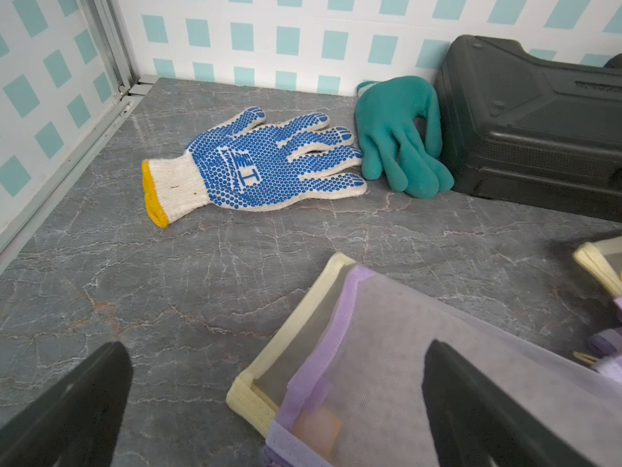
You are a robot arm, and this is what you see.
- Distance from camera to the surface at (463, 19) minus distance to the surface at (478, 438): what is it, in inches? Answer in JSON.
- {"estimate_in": 11.2}
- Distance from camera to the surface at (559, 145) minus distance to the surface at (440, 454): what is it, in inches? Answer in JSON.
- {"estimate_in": 6.1}
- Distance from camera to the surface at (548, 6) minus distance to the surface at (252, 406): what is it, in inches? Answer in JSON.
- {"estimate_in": 7.7}
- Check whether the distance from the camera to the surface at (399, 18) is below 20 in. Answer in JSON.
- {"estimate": true}
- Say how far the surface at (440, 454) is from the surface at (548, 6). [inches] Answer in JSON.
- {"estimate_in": 17.4}
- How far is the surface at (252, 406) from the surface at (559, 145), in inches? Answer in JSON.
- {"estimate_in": 10.8}
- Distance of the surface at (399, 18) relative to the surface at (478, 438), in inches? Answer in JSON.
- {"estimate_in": 15.9}
